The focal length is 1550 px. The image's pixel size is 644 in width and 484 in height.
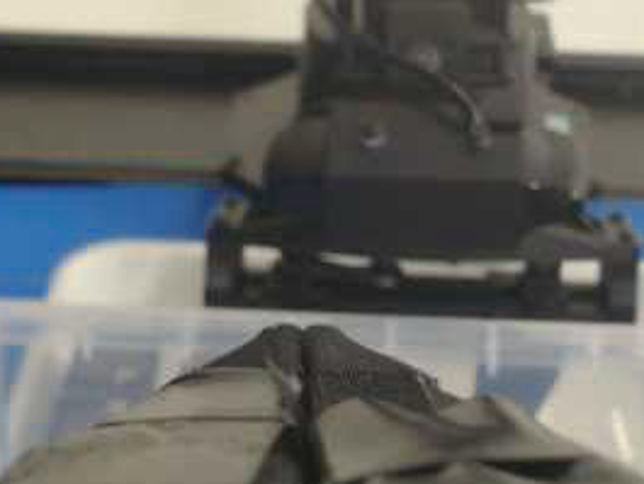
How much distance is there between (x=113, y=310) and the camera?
0.449 meters

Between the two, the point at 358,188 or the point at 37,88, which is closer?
the point at 358,188

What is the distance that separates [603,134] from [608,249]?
326 mm

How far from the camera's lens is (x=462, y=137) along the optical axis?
0.542 m

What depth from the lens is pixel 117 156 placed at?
82.4 cm

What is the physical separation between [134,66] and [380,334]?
48.8cm

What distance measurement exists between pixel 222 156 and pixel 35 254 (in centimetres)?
12.5

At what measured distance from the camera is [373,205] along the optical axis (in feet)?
1.738

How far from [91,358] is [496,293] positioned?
16.5 cm

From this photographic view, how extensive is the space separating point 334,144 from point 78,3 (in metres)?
0.949

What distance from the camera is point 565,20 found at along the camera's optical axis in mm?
1385

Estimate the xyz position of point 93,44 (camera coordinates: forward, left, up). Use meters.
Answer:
(0.910, 0.134, 0.116)

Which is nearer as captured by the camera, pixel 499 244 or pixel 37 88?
pixel 499 244

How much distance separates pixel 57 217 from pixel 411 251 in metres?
0.291

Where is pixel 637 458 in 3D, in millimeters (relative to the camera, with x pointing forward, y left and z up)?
(455, -93, -64)

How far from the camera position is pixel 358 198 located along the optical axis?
52.9 centimetres

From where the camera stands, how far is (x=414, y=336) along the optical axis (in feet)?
1.485

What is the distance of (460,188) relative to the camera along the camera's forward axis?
524mm

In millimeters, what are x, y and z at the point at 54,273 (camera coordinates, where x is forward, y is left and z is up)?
(665, 115, -14)

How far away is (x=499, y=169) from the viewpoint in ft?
1.725
